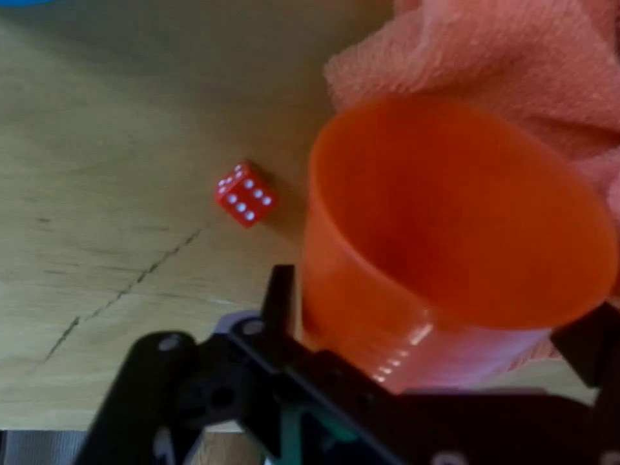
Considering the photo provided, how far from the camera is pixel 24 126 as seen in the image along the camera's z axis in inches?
5.75

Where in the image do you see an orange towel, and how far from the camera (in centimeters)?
(511,72), 12.5 centimeters

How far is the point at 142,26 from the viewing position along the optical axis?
0.142 metres

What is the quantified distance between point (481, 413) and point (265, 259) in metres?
0.106

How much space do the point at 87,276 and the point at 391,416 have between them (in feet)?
0.425

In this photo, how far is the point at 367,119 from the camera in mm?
137

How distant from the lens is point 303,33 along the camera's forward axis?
0.495 feet

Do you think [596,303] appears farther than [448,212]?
No

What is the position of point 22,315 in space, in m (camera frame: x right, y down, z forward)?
(-0.100, 0.029, 0.170)

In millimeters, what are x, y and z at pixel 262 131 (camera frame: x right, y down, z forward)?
(-16, -34, 160)

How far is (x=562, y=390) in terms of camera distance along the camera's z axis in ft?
0.808

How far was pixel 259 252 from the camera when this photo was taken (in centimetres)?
17.8

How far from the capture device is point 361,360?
0.423 ft

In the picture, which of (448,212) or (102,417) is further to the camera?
(448,212)

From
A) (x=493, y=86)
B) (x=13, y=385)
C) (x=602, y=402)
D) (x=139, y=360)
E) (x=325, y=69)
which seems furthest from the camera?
(x=13, y=385)

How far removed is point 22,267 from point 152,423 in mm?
105

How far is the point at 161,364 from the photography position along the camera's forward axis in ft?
0.334

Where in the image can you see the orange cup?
[356, 296]
